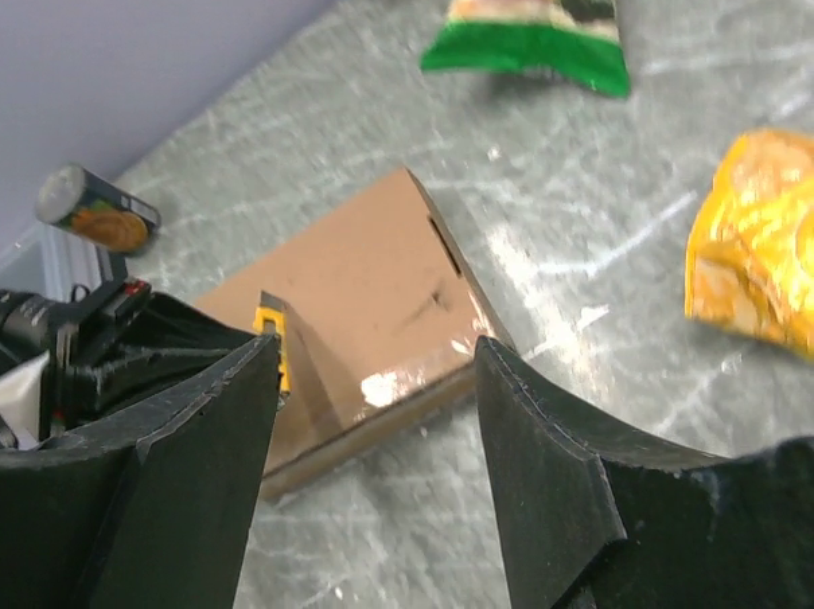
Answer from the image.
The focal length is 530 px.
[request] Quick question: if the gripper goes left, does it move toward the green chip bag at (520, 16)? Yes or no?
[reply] no
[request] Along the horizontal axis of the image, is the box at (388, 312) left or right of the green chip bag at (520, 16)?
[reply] left
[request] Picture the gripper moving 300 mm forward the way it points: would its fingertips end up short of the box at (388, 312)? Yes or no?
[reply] no
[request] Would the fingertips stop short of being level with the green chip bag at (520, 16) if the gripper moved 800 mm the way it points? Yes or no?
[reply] no
